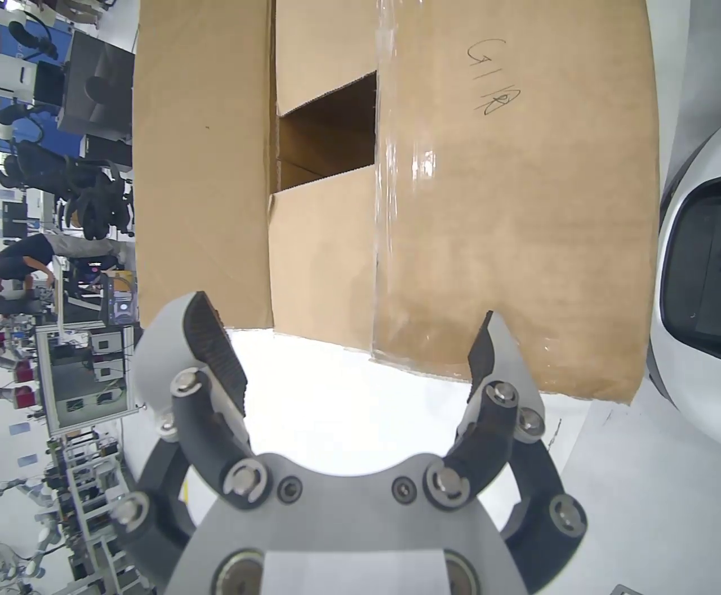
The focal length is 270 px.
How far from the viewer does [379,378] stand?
1.237 feet

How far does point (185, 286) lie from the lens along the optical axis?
23.0cm

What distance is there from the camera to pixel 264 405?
0.56 meters

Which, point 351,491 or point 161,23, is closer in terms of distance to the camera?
point 351,491

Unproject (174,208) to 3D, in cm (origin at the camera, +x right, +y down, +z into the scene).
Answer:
(-15.4, -8.1, 22.8)

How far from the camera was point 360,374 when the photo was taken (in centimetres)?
39.9

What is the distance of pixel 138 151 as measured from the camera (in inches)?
8.87

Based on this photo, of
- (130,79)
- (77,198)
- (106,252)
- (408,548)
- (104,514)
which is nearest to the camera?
(408,548)

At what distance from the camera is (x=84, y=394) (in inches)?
105.75

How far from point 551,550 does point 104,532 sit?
5.69m

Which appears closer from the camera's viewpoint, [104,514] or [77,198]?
[77,198]

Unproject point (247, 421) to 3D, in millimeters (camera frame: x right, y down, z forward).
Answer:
(-236, 273, 606)

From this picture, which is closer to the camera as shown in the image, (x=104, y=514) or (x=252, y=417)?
(x=252, y=417)

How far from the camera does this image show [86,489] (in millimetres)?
3611

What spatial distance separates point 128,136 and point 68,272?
1590mm

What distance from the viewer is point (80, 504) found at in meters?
3.33

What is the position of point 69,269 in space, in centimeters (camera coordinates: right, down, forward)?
(-274.9, -31.0, 244.6)

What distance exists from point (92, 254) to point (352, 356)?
3832mm

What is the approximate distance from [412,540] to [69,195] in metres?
3.27

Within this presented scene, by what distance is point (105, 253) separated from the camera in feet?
9.69

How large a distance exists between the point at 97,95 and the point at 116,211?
120.4 centimetres

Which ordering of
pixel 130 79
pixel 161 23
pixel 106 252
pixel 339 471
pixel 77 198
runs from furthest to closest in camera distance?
pixel 106 252 > pixel 130 79 > pixel 77 198 > pixel 339 471 > pixel 161 23

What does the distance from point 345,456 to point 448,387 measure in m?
0.22
